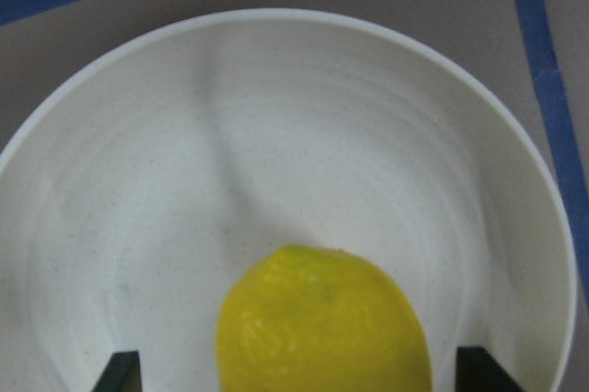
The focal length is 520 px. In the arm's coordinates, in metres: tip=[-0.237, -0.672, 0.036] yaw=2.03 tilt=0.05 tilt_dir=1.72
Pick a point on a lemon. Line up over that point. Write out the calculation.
Lemon: at (325, 362)
Where the gripper would land: (295, 361)
Offset right in the image ~ 0.004 m
Offset up in the image ~ 0.013 m
Image right, in the arm's axes = (cos(yaw), sin(yaw)) = (cos(2.03), sin(2.03)) = (-0.443, 0.896)
Image up, in the arm's axes = (-sin(yaw), cos(yaw)) = (-0.896, -0.443)
Move = offset right * image right + offset up * image up = 0.004 * (-0.443, 0.896) + 0.013 * (-0.896, -0.443) = (-0.013, -0.002) m
Goal = tip + move = (-0.237, -0.672) + (-0.013, -0.002) = (-0.250, -0.674) m
Distance to move = sqrt((-0.013)**2 + (-0.002)**2) = 0.013 m
Already lined up (within 0.02 m)? 0.013 < 0.02, so yes
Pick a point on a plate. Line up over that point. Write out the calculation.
Plate: at (233, 136)
Where the gripper would land: (295, 361)
Offset right in the image ~ -0.018 m
Offset up in the image ~ 0.070 m
Image right, in the arm's axes = (cos(yaw), sin(yaw)) = (cos(2.03), sin(2.03)) = (-0.443, 0.896)
Image up, in the arm's axes = (-sin(yaw), cos(yaw)) = (-0.896, -0.443)
Move = offset right * image right + offset up * image up = -0.018 * (-0.443, 0.896) + 0.070 * (-0.896, -0.443) = (-0.055, -0.047) m
Goal = tip + move = (-0.237, -0.672) + (-0.055, -0.047) = (-0.292, -0.719) m
Distance to move = sqrt((-0.055)**2 + (-0.047)**2) = 0.072 m
Already lined up (within 0.02 m)? 0.072 >= 0.02, so no
